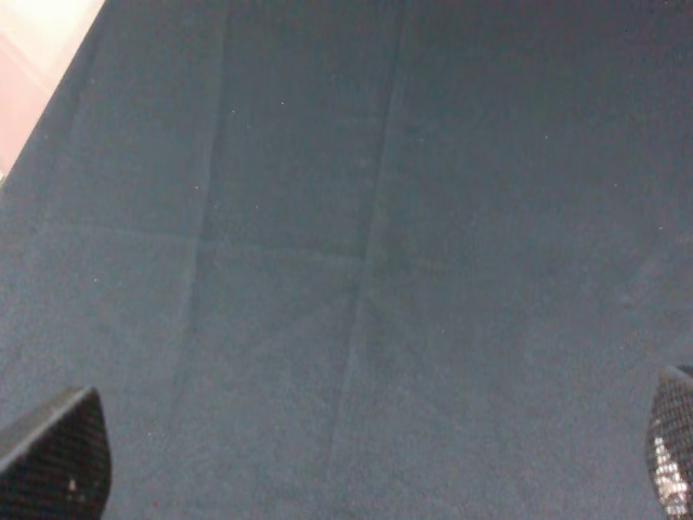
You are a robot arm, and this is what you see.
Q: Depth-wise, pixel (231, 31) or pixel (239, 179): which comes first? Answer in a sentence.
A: Of pixel (231, 31) and pixel (239, 179), the camera is closer to pixel (239, 179).
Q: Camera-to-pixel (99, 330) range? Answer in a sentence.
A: In this image, the depth of pixel (99, 330) is roughly 0.377 m.
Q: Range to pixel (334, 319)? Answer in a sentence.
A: Pixel (334, 319) is at a depth of 0.389 m.
